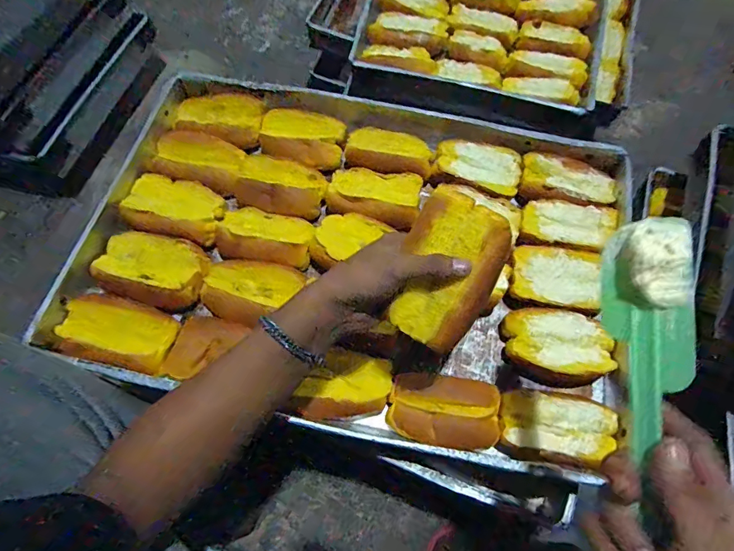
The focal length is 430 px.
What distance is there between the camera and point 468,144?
57.5cm

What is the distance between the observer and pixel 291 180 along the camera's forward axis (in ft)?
1.817

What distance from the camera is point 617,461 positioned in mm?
240

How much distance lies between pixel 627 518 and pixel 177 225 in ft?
1.677

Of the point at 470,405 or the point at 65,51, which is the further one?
the point at 65,51

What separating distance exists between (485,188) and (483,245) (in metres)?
0.260

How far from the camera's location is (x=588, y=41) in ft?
2.508

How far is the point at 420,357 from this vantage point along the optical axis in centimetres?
49.5

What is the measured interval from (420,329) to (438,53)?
59.9cm

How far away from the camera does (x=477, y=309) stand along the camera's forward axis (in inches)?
13.29

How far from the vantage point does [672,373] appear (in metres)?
0.231

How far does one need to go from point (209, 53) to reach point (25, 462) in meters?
1.006

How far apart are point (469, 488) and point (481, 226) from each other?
294 millimetres

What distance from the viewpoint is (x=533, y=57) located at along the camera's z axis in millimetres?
742

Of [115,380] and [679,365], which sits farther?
[115,380]

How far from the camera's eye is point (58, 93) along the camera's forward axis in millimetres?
820

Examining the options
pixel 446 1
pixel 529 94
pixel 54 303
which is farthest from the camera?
pixel 446 1

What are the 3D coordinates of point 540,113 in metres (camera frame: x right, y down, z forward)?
(0.284, -0.265, 0.707)

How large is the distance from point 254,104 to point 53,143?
0.505m

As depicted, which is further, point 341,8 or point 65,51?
point 341,8

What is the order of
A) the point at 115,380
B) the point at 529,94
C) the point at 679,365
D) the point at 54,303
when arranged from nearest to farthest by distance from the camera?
the point at 679,365, the point at 115,380, the point at 54,303, the point at 529,94

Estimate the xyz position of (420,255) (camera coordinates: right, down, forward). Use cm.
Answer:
(4.0, -1.5, 32.7)

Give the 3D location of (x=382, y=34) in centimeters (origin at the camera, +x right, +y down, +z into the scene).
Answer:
(2.8, -42.2, 76.5)
